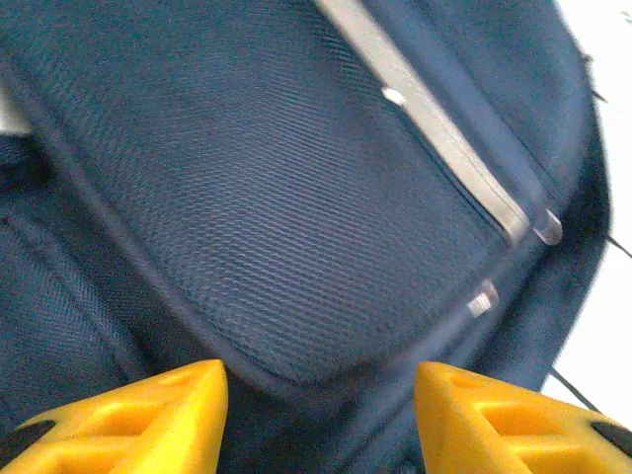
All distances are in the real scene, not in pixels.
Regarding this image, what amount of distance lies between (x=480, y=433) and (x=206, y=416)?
5.1cm

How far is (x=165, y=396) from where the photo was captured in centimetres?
7.2

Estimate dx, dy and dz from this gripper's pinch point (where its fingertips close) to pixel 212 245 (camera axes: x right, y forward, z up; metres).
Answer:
(-0.028, 0.009, 0.033)

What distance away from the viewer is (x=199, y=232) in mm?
103

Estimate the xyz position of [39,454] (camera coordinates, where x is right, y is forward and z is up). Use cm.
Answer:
(-3.9, 5.6, -3.1)

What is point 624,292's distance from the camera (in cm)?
22.9

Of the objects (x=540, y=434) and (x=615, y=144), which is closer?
(x=540, y=434)

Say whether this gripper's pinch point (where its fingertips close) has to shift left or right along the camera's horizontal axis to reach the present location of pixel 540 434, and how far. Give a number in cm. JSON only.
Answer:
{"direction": "right", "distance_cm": 3.9}

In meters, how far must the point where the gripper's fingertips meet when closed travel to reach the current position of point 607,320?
0.209

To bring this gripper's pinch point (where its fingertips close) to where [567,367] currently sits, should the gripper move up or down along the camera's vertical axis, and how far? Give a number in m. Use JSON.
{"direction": "down", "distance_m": 0.034}

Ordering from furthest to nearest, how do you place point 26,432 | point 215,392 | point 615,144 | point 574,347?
point 615,144
point 574,347
point 215,392
point 26,432

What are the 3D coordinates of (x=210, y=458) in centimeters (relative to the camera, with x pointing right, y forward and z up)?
(-2.2, 8.2, -4.6)

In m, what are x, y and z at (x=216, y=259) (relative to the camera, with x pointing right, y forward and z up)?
(-0.025, 0.102, -0.005)

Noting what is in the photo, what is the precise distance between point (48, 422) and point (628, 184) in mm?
327

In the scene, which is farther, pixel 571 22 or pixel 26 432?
pixel 571 22

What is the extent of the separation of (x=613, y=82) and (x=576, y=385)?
9.02 inches

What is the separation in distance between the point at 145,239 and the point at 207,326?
28 millimetres

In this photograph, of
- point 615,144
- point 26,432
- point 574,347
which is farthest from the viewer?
point 615,144

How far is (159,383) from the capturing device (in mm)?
77

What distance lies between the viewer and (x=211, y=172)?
0.108m

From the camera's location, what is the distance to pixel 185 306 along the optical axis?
9.8 centimetres

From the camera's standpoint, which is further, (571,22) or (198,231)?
(571,22)

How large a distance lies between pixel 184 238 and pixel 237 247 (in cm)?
1.4

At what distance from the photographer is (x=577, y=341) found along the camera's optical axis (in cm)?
21.2

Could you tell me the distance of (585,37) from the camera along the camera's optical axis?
0.299 metres

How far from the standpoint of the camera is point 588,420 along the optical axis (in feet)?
0.215

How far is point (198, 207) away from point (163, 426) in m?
0.057
